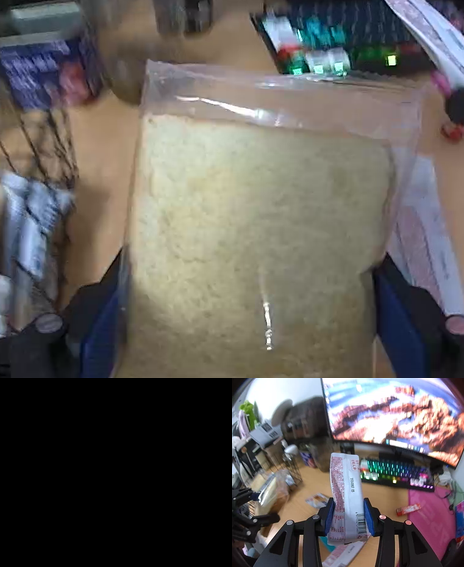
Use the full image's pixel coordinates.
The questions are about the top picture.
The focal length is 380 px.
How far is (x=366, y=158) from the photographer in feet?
0.348

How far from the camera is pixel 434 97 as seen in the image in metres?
0.368

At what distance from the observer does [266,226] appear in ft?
0.328

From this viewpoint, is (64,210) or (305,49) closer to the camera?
(64,210)

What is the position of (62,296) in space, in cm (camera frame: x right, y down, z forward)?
(-11.9, 7.8, 23.8)

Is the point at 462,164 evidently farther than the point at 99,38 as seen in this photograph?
Yes

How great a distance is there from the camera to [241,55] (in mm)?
386

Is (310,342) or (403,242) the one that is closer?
(310,342)

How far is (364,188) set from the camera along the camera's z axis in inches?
4.06

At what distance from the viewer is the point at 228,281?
0.323 feet

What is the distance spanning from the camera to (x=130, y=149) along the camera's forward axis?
0.310 metres

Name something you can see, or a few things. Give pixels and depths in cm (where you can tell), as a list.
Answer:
- bread bag [255, 277]: 9.8 cm
- wire basket [24, 143]

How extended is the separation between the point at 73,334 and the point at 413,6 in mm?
210

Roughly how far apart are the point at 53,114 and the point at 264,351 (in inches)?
12.35

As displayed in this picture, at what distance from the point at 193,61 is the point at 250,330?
0.331 m

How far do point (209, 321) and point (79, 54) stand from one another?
0.267m

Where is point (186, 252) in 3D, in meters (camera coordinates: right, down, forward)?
(-0.012, 0.017, 0.100)

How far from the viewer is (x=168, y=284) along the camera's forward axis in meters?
0.099
